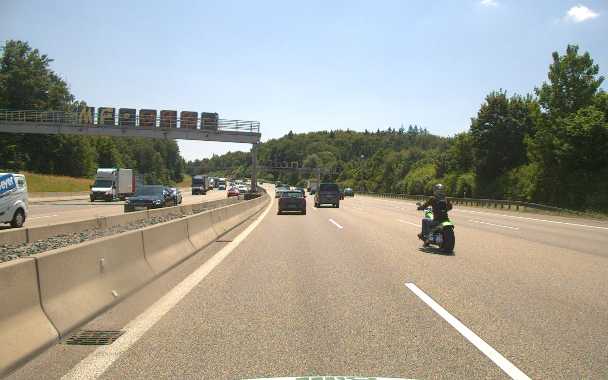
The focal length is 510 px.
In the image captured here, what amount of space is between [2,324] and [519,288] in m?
7.00

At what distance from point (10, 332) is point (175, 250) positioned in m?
5.92

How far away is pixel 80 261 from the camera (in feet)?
19.6

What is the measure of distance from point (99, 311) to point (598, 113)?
1701 inches

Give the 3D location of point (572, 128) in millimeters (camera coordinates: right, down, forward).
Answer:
(21210, -4485, 41106)

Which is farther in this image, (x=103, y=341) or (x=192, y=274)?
(x=192, y=274)

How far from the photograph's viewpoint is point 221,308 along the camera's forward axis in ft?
21.7

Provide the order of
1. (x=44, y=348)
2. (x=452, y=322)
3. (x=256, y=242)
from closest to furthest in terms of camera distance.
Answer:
(x=44, y=348) < (x=452, y=322) < (x=256, y=242)

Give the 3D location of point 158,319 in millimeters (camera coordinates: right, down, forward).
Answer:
(-1784, 1493, 6055)

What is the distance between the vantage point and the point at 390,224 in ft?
72.5

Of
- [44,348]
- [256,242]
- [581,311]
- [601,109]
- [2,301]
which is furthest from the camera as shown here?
[601,109]

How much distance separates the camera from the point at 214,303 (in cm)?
686

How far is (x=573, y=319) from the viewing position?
6.13 metres

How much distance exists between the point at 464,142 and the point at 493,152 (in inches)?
520

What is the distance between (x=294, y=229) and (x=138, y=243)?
1120cm

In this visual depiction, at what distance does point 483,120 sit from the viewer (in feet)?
195

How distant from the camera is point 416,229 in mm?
19857

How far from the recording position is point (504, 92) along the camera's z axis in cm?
6021

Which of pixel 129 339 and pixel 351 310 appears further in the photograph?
pixel 351 310

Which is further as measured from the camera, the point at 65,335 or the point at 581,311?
the point at 581,311

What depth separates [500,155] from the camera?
61094mm

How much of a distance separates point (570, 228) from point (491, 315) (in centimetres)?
1630

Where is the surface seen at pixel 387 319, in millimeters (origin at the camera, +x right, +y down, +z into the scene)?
(946, 1526, 6166)
